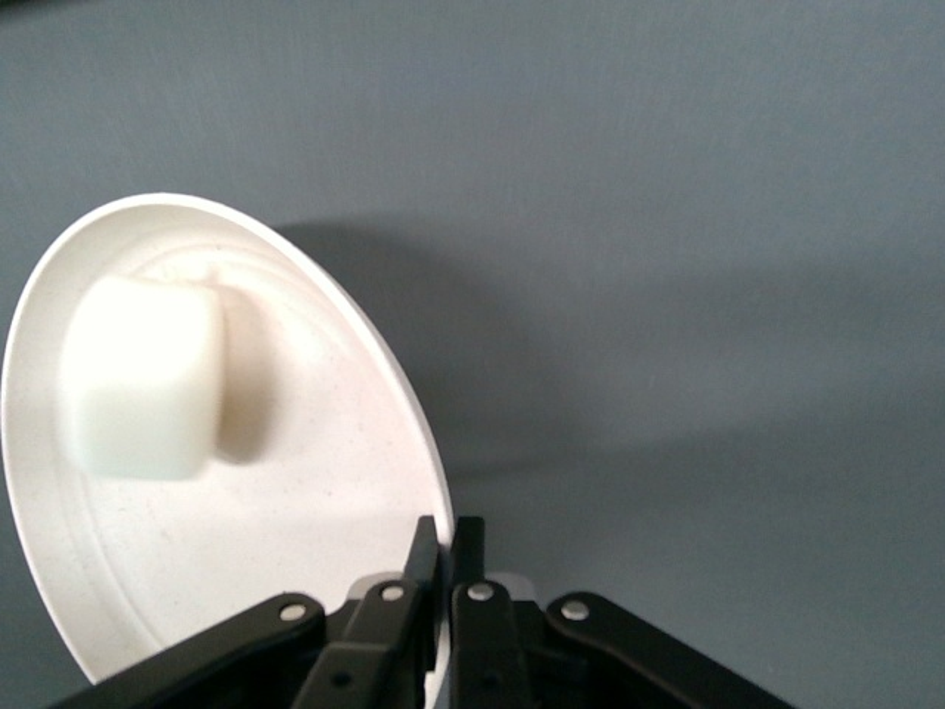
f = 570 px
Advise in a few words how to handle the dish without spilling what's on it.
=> Grip the rim firmly and keep it level.
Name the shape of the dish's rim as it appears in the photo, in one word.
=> Oval
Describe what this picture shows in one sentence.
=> A black gripper grasps the rim of a tilted white dish with a pale, rounded block in it, against a plain grey surface.
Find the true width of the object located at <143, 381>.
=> 5.8 cm
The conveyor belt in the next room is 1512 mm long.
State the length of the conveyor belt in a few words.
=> 1512 mm
